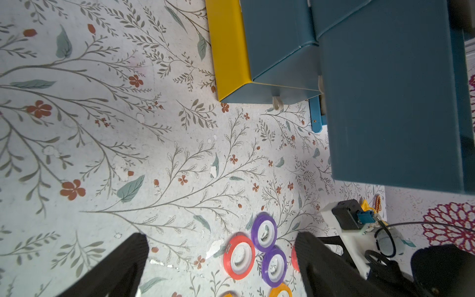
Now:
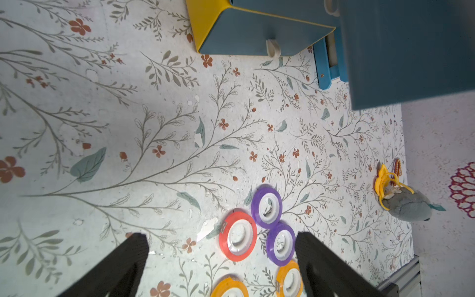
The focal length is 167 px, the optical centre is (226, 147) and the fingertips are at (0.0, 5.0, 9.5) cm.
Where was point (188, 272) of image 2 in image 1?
[196, 286]
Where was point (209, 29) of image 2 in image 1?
[232, 91]
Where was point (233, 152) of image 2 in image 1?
[240, 183]
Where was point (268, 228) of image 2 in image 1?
[264, 251]
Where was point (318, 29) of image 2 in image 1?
[313, 92]
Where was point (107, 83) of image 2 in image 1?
[150, 123]
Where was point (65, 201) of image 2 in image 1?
[110, 217]
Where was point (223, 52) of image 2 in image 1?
[238, 102]
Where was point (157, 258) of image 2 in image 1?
[174, 271]
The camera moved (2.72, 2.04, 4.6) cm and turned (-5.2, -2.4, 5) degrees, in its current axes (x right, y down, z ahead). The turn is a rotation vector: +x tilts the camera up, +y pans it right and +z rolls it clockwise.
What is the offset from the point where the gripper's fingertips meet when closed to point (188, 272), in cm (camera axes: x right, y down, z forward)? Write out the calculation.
Same point in image 1: (196, 286)
Lens distortion: small
Without the rotation = (196, 286) rotated by (5.2, 2.4, -5) degrees = (216, 263)
Disparity in x = 216 − 188 = 28 px
Pixels from centre = 216 − 226 = -10 px
Depth = (focal length × move right − pixels from centre × move ahead) ÷ disparity = (167 × 2.72 − (-10) × 4.6) ÷ 28 = (454.24 − (-46)) ÷ 28 = 500.24 ÷ 28 = 17.9 cm
Right of the camera ≈ -4.0 cm
Down from the camera ≈ 12.6 cm
From the fingertips = (right, down, depth) − fingertips = (-4.0, 12.6, 17.9) − (0.0, 5.0, 9.5) = (-4.0, 7.6, 8.4) cm
If I closed now, would that point be between the fingertips? no
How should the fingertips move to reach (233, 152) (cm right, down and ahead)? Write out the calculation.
Same point in image 1: (240, 183)
Lens distortion: small
Without the rotation = (240, 183) rotated by (5.2, 2.4, -5) degrees = (249, 166)
Disparity in x = 249 − 233 = 16 px
Pixels from centre = 249 − 226 = 23 px
Depth = (focal length × move right − pixels from centre × move ahead) ÷ disparity = (167 × 2.72 − 23 × 4.6) ÷ 16 = (454.24 − 105.8) ÷ 16 = 348.44 ÷ 16 = 21.8 cm
Right of the camera = (x − centre x) × depth ÷ focal length = (233 − 226) × 21.8 ÷ 167 = 0.9 cm
Down from the camera = (y − centre y) × depth ÷ focal length = (152 − 147) × 21.8 ÷ 167 = 0.7 cm
From the fingertips = (right, down, depth) − fingertips = (0.9, 0.7, 21.8) − (0.0, 5.0, 9.5) = (0.9, -4.3, 12.3) cm
If I closed now, would that point be between the fingertips? no
